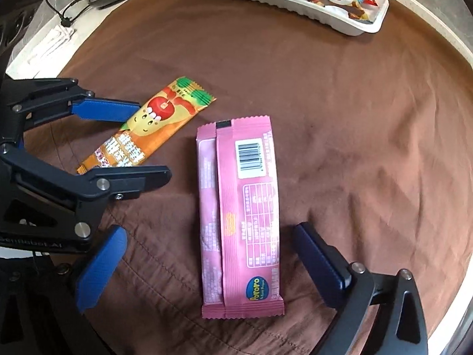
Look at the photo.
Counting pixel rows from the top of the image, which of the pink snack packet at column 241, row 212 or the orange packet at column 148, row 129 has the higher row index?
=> The pink snack packet
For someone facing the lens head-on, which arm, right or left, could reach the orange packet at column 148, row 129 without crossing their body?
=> Right
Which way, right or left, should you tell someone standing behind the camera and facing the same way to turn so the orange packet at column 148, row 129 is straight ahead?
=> Left
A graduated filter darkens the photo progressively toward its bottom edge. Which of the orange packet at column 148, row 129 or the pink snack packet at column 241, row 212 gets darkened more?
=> The pink snack packet
